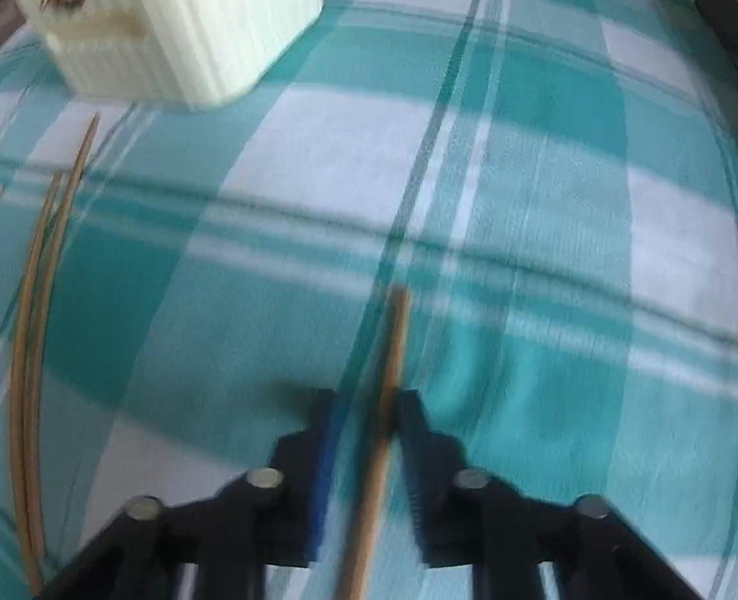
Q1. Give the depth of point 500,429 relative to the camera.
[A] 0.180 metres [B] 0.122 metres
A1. [B] 0.122 metres

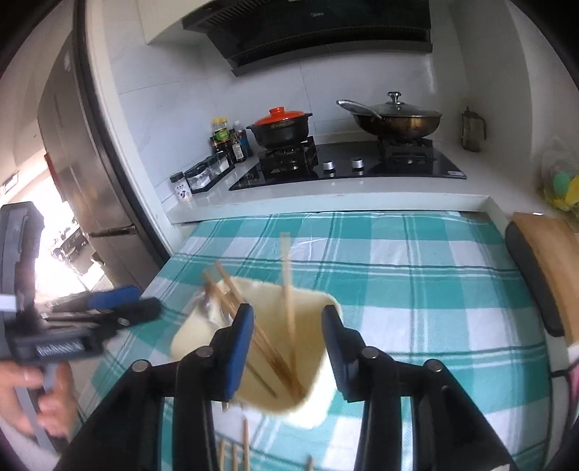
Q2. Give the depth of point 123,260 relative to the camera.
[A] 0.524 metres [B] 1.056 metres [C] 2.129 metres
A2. [B] 1.056 metres

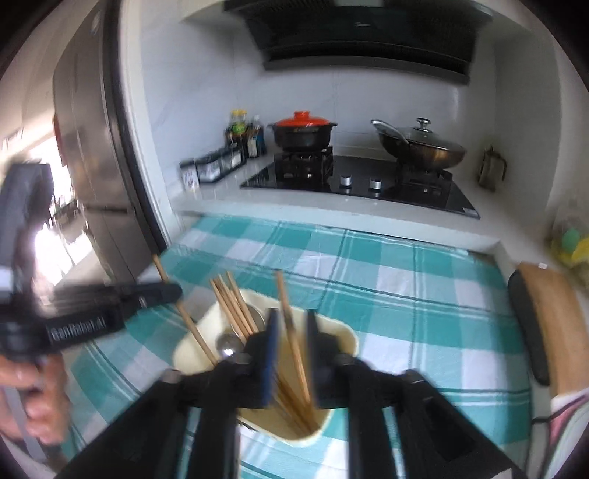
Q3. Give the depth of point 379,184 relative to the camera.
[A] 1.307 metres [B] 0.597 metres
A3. [B] 0.597 metres

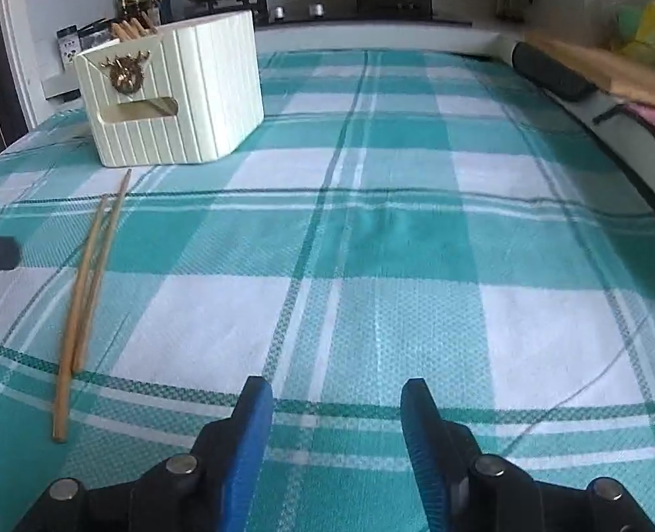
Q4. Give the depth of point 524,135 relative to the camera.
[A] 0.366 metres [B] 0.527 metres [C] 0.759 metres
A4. [A] 0.366 metres

